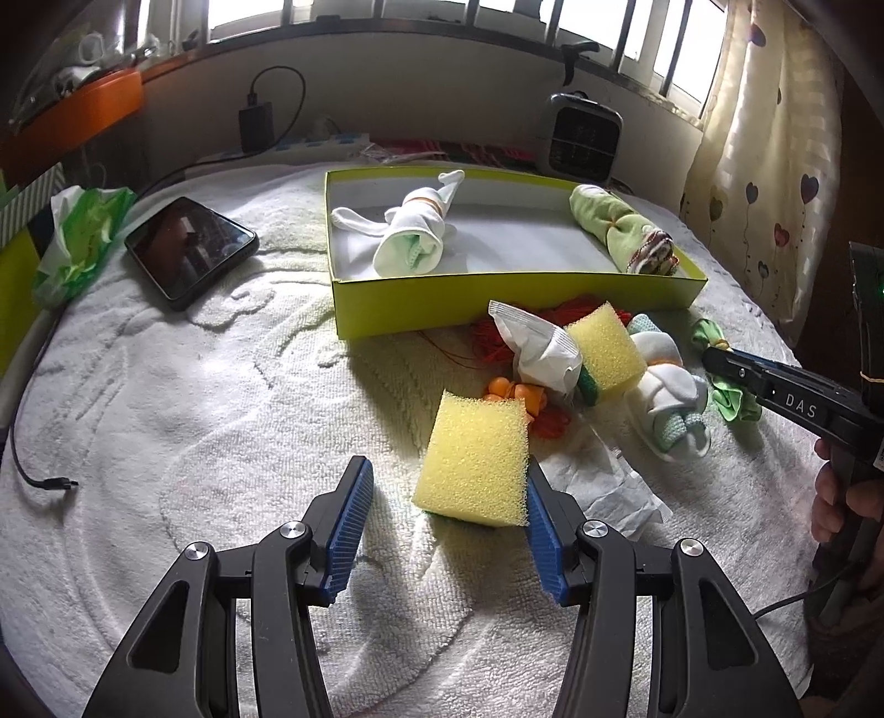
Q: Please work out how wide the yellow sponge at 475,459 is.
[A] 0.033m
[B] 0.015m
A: A
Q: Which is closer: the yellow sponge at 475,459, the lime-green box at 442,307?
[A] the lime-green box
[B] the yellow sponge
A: B
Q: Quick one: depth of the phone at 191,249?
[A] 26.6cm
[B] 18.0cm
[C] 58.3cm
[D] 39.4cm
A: B
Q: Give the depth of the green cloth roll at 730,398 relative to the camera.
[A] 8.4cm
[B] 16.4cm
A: B
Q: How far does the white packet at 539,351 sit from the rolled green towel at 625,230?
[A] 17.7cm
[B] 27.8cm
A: A
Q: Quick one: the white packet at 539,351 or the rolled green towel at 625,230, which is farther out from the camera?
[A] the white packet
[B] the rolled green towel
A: B
